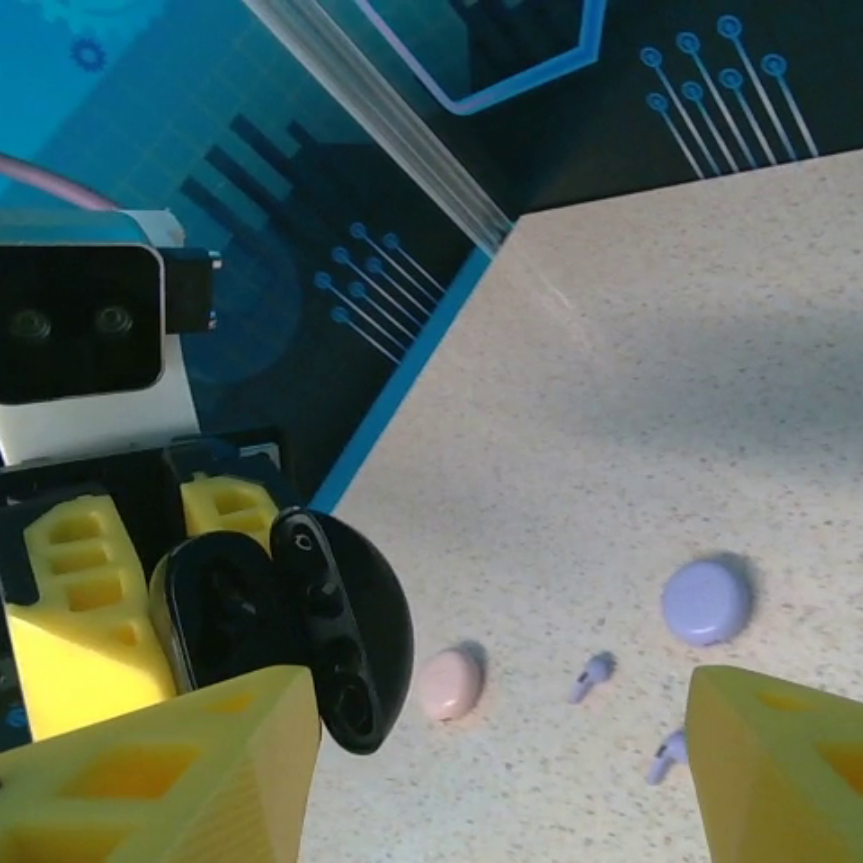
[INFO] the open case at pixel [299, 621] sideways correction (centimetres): left by 3.8
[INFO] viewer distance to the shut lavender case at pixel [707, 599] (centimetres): 38.5
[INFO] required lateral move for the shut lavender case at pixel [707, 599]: right
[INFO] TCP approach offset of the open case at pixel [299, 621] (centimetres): 3.8
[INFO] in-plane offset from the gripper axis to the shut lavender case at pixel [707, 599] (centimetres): right by 11.7, down by 17.7
